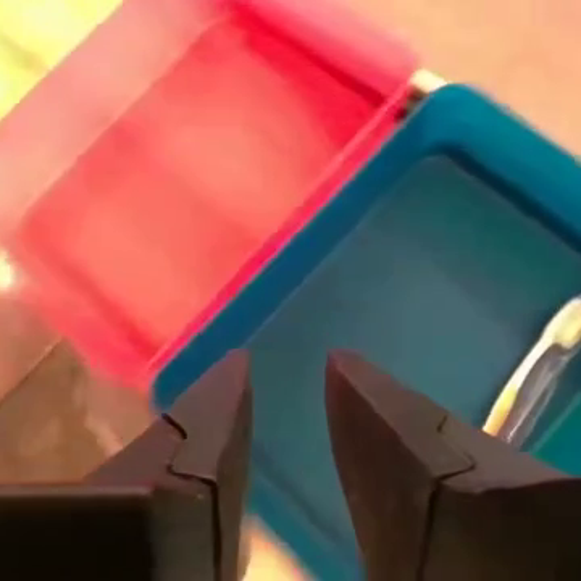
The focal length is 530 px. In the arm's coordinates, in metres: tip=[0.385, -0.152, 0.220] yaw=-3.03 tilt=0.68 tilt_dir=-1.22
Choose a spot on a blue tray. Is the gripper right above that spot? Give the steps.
Blue tray: at (475, 226)
Spot straight below the gripper: (334, 422)
Gap right in the image ≈ 0.095 m
Gap up in the image ≈ 0.122 m
Image right, in the arm's axes = (cos(yaw), sin(yaw)) = (cos(-3.03), sin(-3.03)) = (-0.994, -0.111)
Image up, in the arm's axes = (-sin(yaw), cos(yaw)) = (0.111, -0.994)
Move = gap right × image right + gap up × image up = 0.095 × (-0.994, -0.111) + 0.122 × (0.111, -0.994) = (-0.081, -0.132) m
Goal = tip + move = (0.385, -0.152) + (-0.081, -0.132) = (0.304, -0.284) m
Distance to move = √((-0.081)² + (-0.132)²) = 0.155 m
Lined up (within 0.02 m)? 0.155 ≥ 0.02, so no
